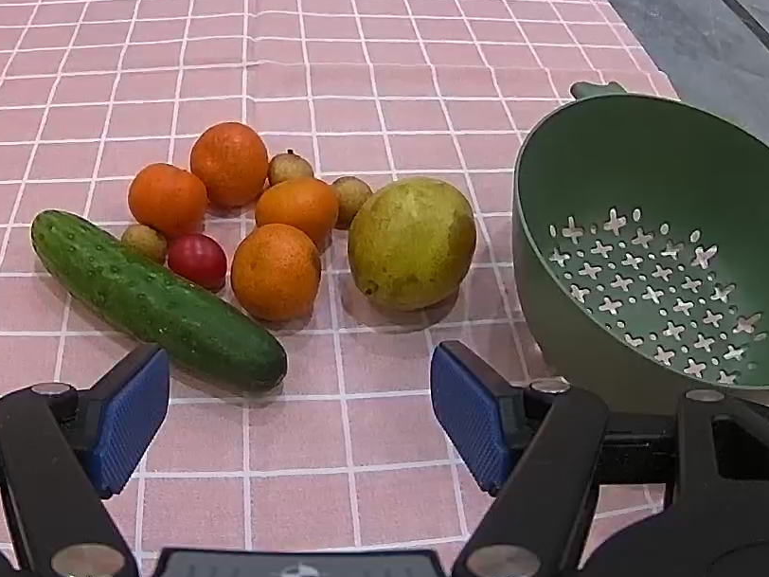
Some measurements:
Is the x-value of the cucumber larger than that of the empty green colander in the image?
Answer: no
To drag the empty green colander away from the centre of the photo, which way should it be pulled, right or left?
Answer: right
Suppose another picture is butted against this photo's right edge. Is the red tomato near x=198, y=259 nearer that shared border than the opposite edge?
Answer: no
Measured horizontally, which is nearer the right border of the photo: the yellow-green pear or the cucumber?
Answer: the yellow-green pear
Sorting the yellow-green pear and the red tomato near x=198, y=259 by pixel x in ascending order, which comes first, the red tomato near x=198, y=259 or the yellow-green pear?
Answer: the red tomato
